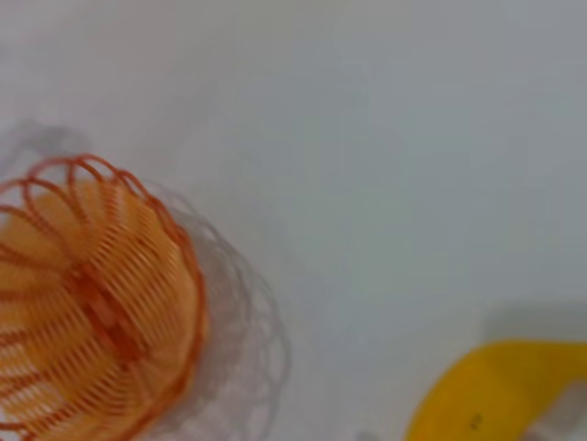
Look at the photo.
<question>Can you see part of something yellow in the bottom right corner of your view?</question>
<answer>Yes, I can.</answer>
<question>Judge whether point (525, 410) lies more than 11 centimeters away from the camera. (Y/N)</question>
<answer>Y</answer>
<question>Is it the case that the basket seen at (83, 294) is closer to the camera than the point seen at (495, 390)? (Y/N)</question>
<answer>N</answer>
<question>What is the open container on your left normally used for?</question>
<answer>It is normally used for holding or carrying small items.</answer>
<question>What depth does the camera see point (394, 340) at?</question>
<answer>25.4 centimeters, roughly.</answer>
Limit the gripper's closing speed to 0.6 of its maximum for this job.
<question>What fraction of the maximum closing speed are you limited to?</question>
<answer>I am limited to 0.6 of the maximum closing speed.</answer>
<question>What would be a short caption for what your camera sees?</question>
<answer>Woven basket on a pale surface</answer>
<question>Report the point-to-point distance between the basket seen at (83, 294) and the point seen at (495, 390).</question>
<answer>The distance is about 22.0 centimeters.</answer>
